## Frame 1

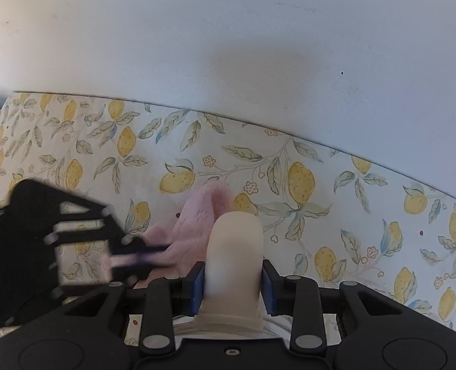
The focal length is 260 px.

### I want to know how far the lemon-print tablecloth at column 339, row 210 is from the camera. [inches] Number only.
10.6

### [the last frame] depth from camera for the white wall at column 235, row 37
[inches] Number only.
7.0

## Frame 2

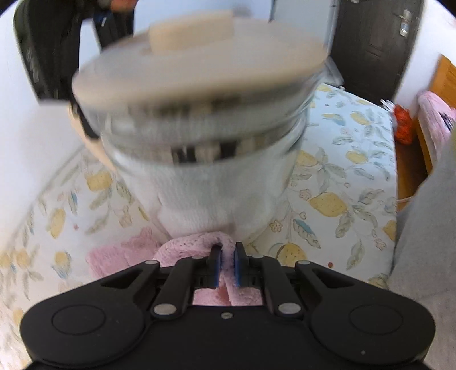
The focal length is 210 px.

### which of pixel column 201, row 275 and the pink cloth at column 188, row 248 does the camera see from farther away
pink cloth at column 188, row 248

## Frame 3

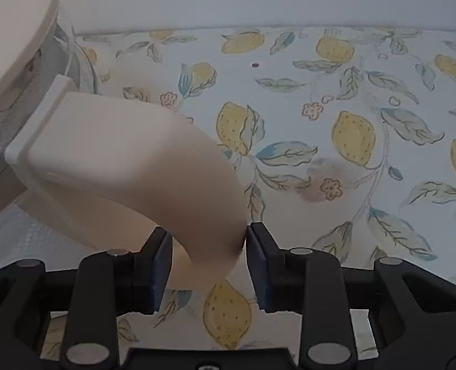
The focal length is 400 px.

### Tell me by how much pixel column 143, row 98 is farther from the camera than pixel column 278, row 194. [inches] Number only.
2.5

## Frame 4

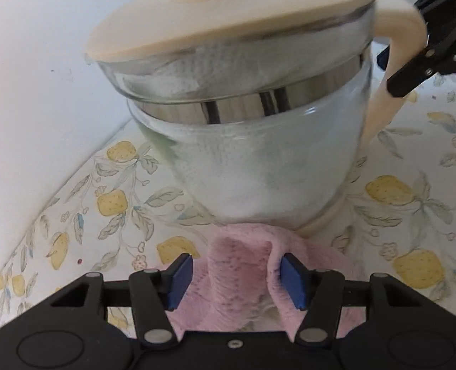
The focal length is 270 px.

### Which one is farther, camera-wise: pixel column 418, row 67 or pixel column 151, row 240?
pixel column 151, row 240

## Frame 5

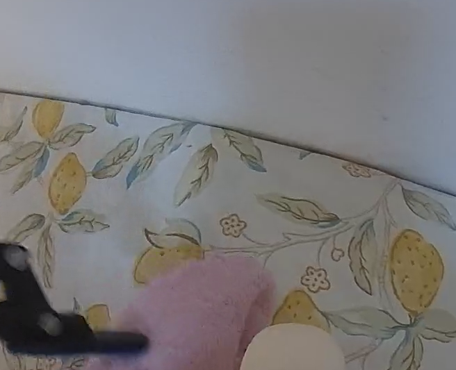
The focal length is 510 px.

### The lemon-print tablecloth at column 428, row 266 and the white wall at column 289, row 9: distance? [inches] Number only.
6.3

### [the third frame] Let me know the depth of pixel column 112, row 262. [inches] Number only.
3.6

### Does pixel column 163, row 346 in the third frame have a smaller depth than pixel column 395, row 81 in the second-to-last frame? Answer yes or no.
no

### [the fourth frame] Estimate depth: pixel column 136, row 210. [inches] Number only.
8.5

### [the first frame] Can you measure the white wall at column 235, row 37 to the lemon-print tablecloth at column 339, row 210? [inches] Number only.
8.2

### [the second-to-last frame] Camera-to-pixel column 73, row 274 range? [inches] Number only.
7.7

